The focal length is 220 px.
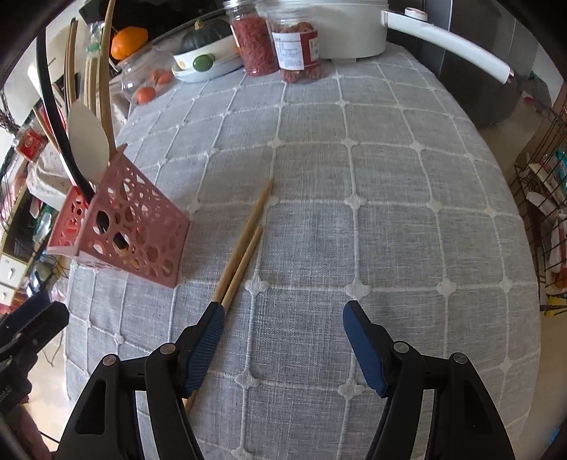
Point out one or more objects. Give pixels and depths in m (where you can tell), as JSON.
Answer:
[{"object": "long handle", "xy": [443, 42]}, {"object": "wire rack", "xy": [546, 177]}, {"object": "dark squash", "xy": [201, 38]}, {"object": "loose chopsticks", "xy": [245, 244], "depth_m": 0.164}, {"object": "holder", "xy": [124, 226], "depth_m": 0.111}]

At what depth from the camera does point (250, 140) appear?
20.8 centimetres

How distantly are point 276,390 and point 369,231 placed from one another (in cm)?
13.3

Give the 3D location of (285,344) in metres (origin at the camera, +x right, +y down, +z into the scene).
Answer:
(0.000, 0.065, 0.138)

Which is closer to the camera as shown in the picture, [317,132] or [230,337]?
[230,337]

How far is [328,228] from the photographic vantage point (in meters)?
0.161

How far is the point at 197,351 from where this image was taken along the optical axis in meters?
0.076

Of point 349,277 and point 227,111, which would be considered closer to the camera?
point 349,277

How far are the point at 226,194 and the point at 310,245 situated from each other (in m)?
0.090

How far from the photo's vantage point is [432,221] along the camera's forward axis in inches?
5.77

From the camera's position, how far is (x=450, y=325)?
4.64 inches

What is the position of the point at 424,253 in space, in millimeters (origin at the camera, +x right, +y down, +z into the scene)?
(105, 3, 140)

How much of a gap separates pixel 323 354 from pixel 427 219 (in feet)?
0.427

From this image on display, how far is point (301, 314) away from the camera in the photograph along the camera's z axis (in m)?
0.143

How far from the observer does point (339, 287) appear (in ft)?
0.475

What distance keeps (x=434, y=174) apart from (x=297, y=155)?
0.430 ft

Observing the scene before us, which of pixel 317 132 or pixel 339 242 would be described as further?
pixel 317 132

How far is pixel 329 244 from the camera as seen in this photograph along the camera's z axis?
15.7 cm
